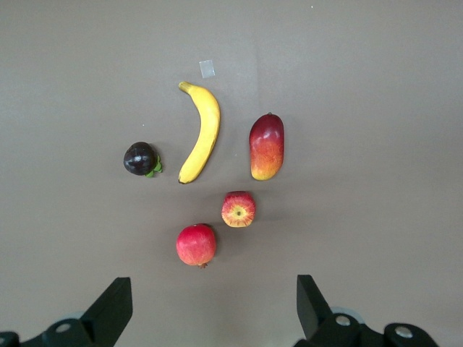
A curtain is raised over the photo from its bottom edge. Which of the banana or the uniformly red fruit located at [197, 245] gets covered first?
the uniformly red fruit
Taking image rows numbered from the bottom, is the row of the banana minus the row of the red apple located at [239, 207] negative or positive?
positive
